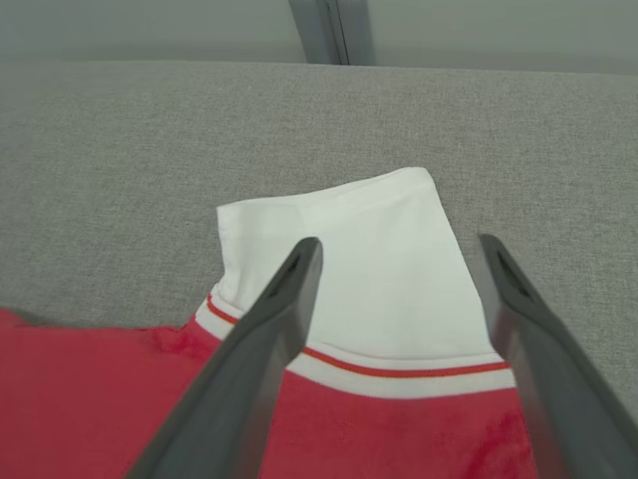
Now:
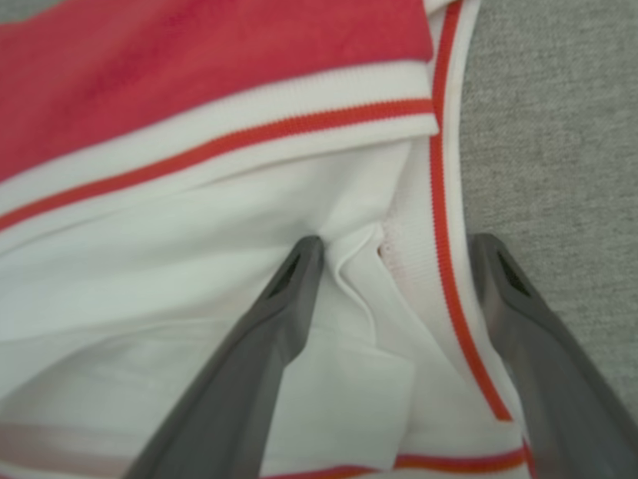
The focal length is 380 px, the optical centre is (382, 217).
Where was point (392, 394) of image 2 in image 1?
out of view
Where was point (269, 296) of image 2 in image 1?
on the gripper
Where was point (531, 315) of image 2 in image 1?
on the gripper
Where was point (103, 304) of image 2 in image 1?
out of view
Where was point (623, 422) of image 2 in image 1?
on the gripper
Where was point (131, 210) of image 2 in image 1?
out of view
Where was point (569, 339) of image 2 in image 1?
on the gripper
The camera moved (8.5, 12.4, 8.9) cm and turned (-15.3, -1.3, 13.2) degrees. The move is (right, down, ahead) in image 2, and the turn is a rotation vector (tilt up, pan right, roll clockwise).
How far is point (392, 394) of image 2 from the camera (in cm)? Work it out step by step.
Match in image 1: out of view, so can't triangulate
Depth by eye: about 9.6 cm
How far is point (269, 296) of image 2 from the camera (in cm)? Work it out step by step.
Match in image 1: it moves with the camera, so can't triangulate
Depth by eye: about 8.3 cm
